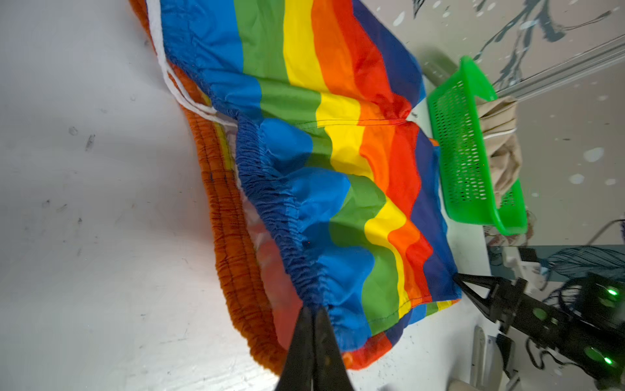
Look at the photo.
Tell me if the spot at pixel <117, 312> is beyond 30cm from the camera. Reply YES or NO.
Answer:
NO.
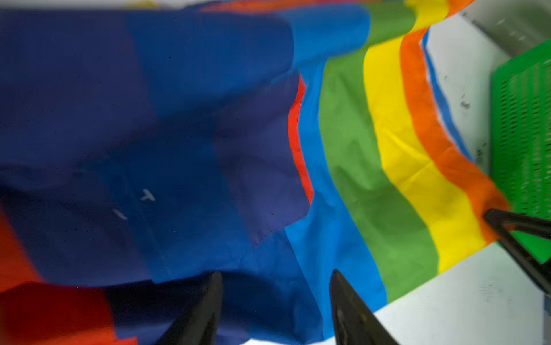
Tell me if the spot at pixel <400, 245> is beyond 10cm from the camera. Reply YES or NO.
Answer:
YES.
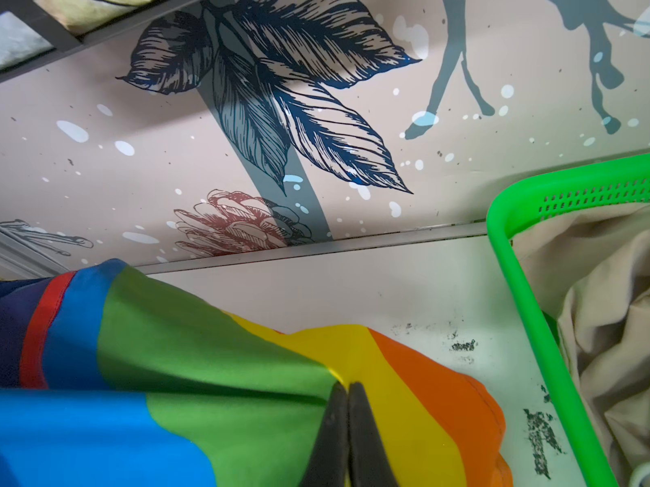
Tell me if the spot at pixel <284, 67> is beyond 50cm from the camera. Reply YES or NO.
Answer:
NO.
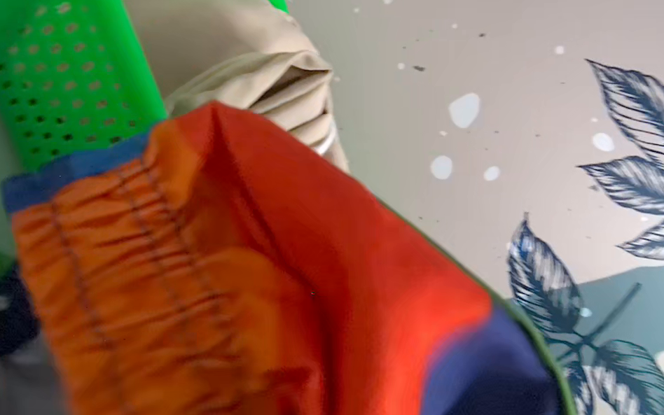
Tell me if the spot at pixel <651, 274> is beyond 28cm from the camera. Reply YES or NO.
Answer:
YES.
